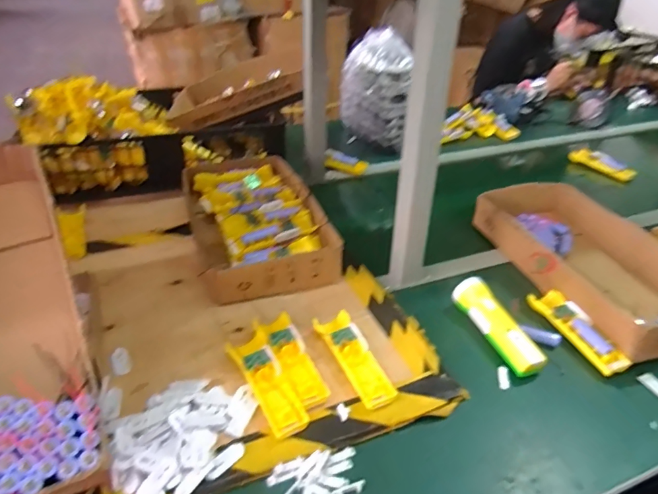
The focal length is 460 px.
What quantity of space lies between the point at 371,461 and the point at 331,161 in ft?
2.64

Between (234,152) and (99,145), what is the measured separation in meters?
0.34

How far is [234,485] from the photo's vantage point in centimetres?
51.2

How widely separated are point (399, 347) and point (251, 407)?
0.747ft

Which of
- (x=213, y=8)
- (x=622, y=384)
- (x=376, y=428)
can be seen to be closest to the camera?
(x=376, y=428)

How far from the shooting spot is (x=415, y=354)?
663 mm

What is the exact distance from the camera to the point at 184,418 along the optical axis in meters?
0.55

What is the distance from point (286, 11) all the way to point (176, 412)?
2449mm

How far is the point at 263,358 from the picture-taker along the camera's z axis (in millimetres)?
622

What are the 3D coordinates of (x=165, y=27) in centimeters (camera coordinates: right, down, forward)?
(-81.1, -109.2, 231.1)

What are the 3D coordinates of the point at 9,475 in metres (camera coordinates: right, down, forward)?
(-0.301, 0.215, 0.437)

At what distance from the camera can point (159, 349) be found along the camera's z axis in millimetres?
661

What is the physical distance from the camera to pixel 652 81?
1754 mm

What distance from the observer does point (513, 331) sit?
2.179 ft

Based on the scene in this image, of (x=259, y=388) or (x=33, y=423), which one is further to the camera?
(x=259, y=388)

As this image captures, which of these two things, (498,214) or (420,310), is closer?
(420,310)

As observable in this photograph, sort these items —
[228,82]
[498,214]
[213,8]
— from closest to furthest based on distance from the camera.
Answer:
[498,214]
[228,82]
[213,8]

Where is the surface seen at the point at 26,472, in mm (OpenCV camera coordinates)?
(-288, 214, 442)

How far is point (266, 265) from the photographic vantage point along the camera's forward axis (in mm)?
710

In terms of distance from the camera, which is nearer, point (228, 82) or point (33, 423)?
point (33, 423)

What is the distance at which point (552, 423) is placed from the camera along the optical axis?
0.59 m

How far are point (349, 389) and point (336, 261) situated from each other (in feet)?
0.73

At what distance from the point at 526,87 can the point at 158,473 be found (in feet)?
4.88
